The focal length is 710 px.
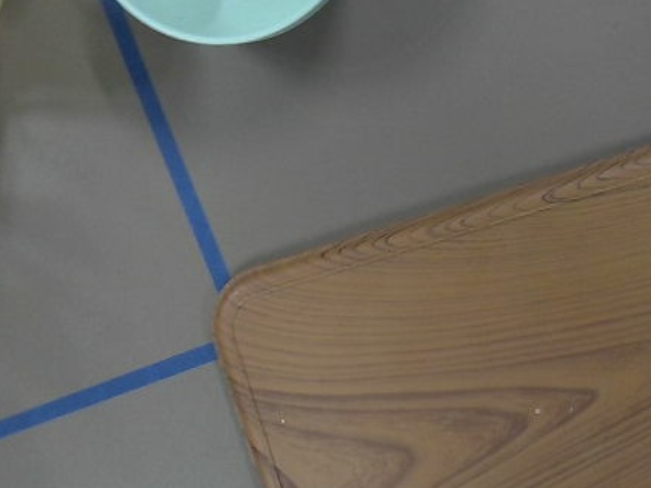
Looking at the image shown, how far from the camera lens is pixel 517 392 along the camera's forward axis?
1.159 ft

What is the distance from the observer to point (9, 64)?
403mm

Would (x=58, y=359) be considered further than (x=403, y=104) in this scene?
Yes

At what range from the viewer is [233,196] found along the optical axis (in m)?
0.384

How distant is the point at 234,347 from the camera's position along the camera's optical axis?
0.381m

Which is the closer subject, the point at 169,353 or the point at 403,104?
the point at 403,104

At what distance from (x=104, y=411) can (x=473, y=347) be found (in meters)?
0.210

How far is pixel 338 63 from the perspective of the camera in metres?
0.366

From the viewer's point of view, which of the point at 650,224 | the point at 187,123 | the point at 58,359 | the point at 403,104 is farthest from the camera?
the point at 58,359

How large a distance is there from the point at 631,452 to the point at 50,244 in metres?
0.328

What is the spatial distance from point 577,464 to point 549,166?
149 millimetres

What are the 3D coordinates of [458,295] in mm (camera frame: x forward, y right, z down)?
(354, 67, 26)

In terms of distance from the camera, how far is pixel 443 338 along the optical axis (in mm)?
357

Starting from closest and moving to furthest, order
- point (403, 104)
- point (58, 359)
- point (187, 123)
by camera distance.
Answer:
point (403, 104)
point (187, 123)
point (58, 359)

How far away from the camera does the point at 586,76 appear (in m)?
0.343

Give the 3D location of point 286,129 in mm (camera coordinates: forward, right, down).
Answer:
(375, -21, -61)

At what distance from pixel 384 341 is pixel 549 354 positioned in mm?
82

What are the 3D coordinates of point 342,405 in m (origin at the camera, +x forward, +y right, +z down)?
(0.372, 0.009, 0.083)

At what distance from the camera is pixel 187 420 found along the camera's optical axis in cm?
40.0

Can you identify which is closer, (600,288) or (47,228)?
(600,288)

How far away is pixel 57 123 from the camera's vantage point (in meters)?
0.401

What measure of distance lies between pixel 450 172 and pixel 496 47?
67 mm

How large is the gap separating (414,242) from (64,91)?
212mm
